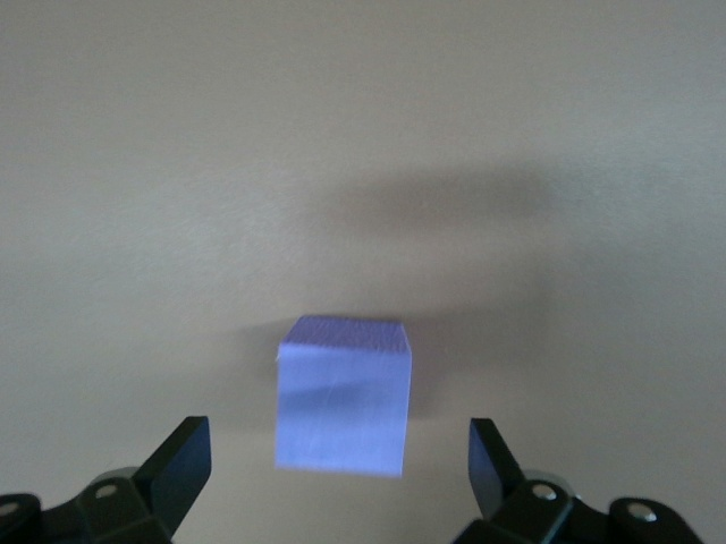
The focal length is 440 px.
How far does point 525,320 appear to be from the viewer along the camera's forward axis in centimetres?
25.6

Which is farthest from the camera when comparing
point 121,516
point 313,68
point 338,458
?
point 313,68

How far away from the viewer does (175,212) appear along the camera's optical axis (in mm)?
249

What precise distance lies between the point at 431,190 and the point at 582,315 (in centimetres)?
11.5

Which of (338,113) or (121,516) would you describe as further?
(338,113)

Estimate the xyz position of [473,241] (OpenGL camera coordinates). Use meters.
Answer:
(0.061, 0.020, -0.251)

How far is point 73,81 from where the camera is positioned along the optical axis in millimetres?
239

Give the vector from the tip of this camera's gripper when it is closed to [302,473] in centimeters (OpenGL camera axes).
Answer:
(-2.9, -5.9, -10.5)

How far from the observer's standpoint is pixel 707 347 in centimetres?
25.8

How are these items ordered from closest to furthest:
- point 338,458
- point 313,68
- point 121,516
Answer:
1. point 121,516
2. point 338,458
3. point 313,68

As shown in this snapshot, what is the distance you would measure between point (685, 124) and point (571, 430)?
0.19 meters

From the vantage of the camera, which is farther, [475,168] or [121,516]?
[475,168]

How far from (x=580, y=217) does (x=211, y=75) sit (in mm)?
220

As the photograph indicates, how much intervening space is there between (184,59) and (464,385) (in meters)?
0.24

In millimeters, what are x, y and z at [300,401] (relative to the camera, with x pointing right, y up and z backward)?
(-31, -58, -202)

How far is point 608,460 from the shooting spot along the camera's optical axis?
0.877 feet

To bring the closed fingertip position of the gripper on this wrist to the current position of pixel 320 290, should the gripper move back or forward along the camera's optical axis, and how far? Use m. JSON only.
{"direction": "forward", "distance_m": 0.090}

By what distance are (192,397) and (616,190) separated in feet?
0.90

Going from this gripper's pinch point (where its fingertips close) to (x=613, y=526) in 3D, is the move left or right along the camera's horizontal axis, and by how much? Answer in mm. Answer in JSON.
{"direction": "right", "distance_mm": 65}

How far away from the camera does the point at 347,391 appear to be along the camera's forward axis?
0.662 feet

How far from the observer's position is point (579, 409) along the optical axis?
0.863 feet

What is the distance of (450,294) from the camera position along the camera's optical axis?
10.02 inches

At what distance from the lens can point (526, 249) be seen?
0.25 metres

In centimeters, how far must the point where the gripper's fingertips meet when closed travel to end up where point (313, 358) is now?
4.6

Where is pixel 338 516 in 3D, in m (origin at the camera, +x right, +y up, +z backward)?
(-0.017, -0.150, -0.273)

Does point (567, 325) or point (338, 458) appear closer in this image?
point (338, 458)

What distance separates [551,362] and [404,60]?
0.19 meters
